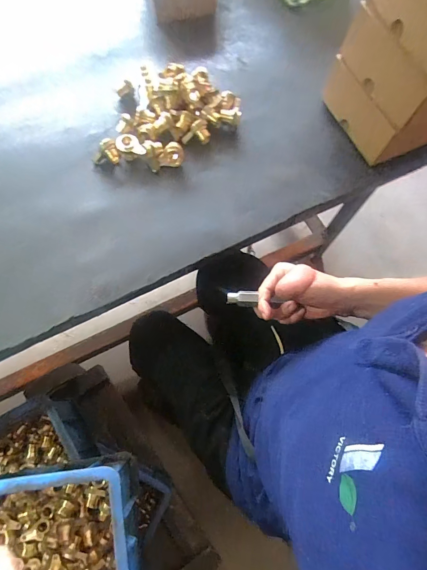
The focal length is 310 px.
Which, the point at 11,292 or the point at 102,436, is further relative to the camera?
the point at 102,436

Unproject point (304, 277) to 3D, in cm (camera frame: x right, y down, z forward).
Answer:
(10.6, -0.2, 39.2)

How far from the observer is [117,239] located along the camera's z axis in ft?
1.550

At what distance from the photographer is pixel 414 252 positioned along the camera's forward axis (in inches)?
53.66

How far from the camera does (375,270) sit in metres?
1.361

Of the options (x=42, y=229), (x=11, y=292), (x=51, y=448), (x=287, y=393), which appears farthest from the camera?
(x=51, y=448)

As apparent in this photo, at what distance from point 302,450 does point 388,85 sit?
0.483 metres

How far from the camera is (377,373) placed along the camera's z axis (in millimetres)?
234

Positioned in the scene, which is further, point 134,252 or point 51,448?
point 51,448

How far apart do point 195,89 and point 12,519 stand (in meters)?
0.740

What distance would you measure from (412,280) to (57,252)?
49.0 cm

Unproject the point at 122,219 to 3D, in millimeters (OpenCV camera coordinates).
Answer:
(-142, -90, 485)

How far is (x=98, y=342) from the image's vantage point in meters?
0.892

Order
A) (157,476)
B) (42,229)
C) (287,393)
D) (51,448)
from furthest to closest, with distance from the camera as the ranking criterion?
(157,476) → (51,448) → (42,229) → (287,393)

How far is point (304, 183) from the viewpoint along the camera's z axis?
54.3 centimetres

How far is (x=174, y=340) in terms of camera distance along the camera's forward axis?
62.4 cm

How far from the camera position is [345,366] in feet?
0.932

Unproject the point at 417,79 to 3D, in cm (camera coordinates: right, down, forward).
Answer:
(24.9, -24.4, 45.5)

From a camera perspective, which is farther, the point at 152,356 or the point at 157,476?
the point at 157,476

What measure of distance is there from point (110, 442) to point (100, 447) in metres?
0.028

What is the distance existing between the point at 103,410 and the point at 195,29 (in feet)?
2.841

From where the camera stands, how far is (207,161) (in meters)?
0.540

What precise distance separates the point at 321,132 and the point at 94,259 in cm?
43.5
